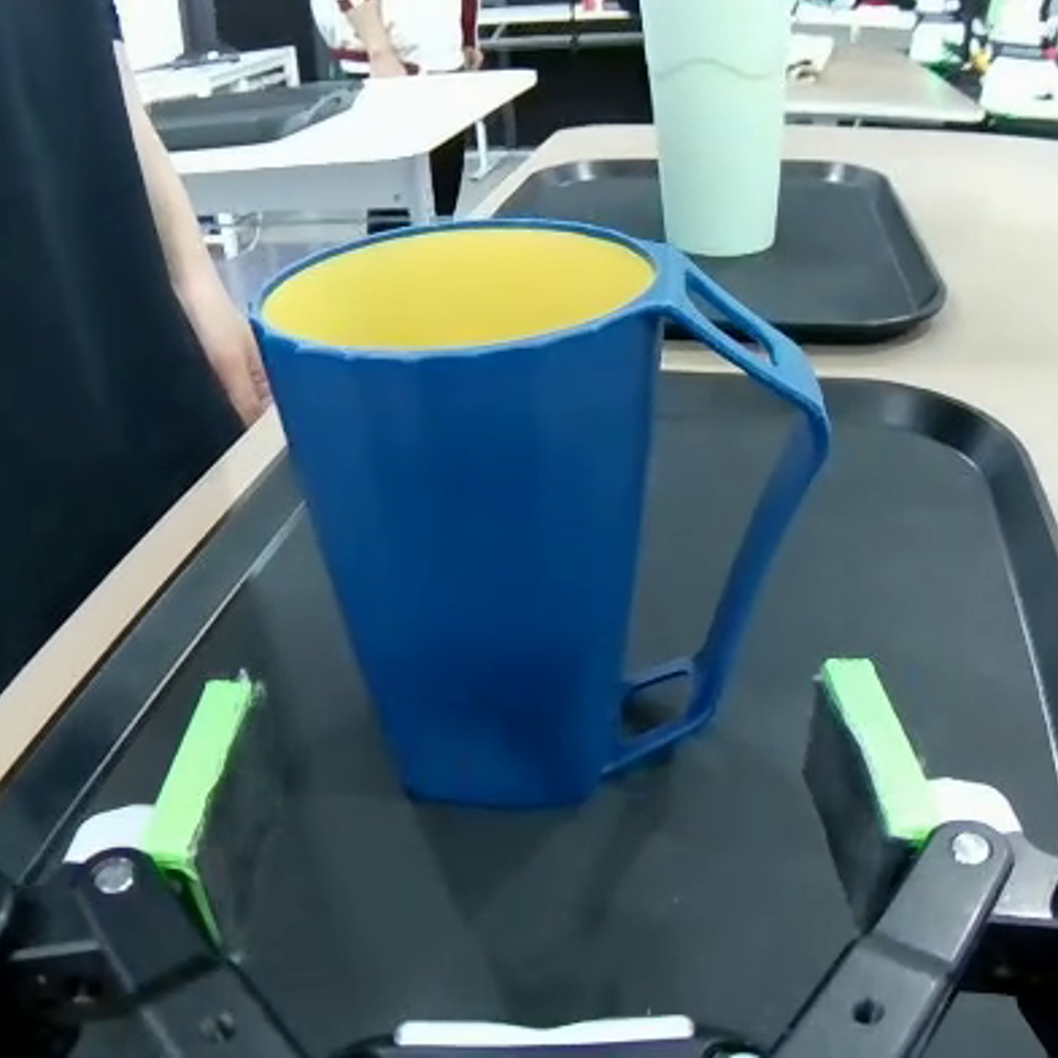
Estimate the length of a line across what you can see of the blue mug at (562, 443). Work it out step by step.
Physical size ≈ 12.5 cm
Endpoints: (493, 221), (659, 754)
Size in pixels = √((659 - 493)² + (754 - 221)²) = 558 px
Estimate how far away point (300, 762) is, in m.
0.223
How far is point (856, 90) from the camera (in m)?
1.859
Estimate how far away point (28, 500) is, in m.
0.354
